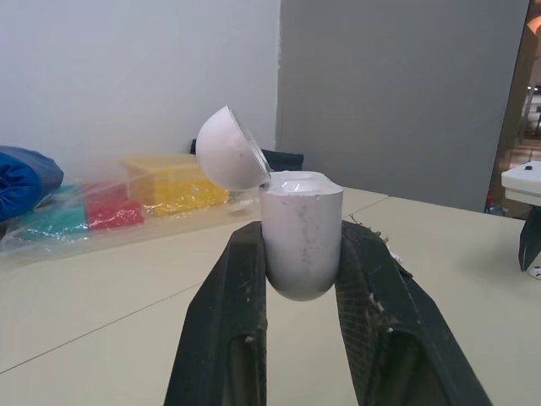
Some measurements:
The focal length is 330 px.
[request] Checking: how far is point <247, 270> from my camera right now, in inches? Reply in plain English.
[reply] From the lens, point <247, 270> is about 2.7 inches away.
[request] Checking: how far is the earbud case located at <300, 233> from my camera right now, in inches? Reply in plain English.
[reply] From the lens, the earbud case located at <300, 233> is about 3.0 inches away.
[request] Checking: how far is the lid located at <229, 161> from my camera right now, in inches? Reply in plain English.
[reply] From the lens, the lid located at <229, 161> is about 3.1 inches away.
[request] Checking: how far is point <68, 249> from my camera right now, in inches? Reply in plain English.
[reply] From the lens, point <68, 249> is about 14.2 inches away.
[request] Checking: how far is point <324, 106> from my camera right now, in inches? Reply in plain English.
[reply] From the lens, point <324, 106> is about 33.9 inches away.
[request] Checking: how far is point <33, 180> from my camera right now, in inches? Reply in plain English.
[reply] From the lens, point <33, 180> is about 16.0 inches away.
